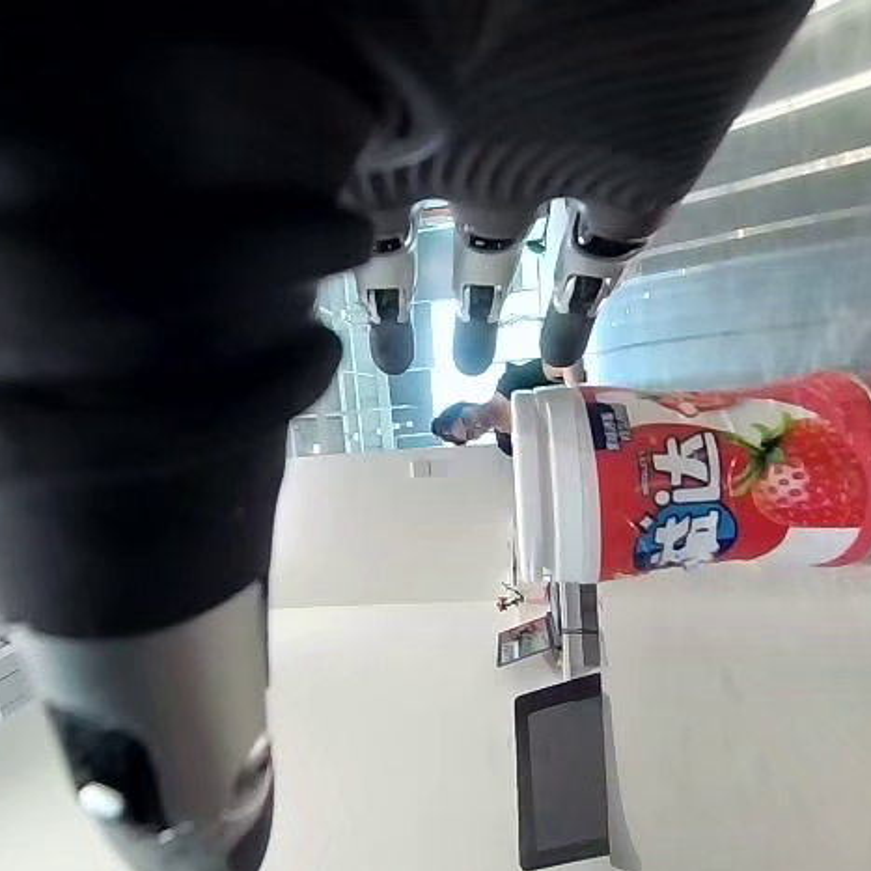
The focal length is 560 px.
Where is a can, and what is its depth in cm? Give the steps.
Position in the image: (636, 483)
Edge pixels: (702, 392), (711, 559)
Apparent size = √((711 − 702)² + (559 − 392)²) = 167 px
Physical size ≈ 5.3 cm
Depth = focal length × physical size / apparent size = 560 × 5.3 / 167 = 17.8 cm
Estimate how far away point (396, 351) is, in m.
0.161
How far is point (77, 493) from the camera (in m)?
0.053
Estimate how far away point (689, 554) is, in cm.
17.4
